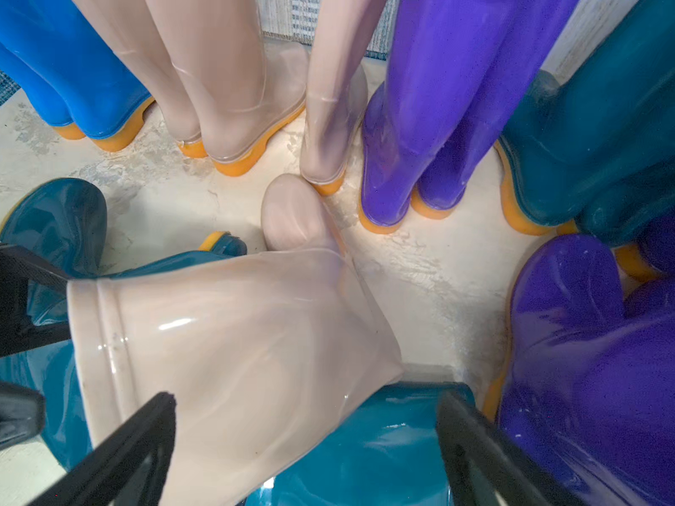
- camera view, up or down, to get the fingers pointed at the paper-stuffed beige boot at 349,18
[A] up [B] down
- A
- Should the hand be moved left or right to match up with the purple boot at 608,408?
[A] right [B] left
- A
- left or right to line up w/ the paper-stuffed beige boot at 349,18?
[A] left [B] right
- B
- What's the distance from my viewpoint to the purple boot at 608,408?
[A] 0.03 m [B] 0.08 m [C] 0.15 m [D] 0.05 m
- C
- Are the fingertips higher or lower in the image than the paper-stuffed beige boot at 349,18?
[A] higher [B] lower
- B
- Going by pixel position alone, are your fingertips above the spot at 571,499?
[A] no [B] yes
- B
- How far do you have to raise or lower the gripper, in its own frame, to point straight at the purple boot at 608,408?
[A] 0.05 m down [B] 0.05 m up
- A
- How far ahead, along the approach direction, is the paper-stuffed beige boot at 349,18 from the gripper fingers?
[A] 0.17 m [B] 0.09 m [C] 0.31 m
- A
